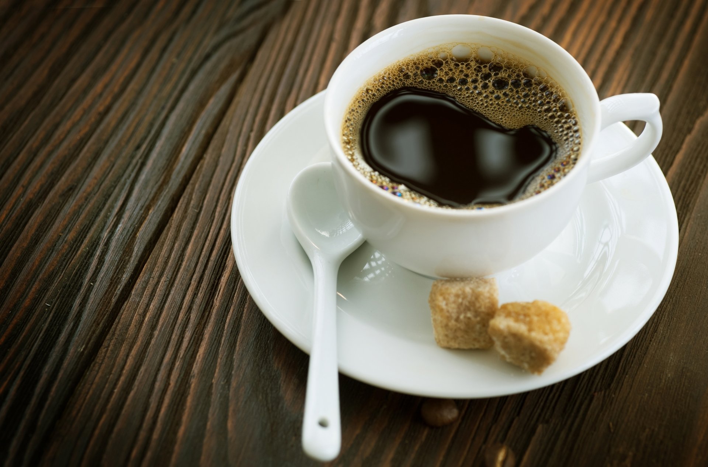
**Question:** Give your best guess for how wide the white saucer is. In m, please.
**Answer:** Approx. 0.146 m

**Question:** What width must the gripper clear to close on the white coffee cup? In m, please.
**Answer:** Approx. 0.083 m

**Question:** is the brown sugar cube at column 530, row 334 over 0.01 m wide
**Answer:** Yep

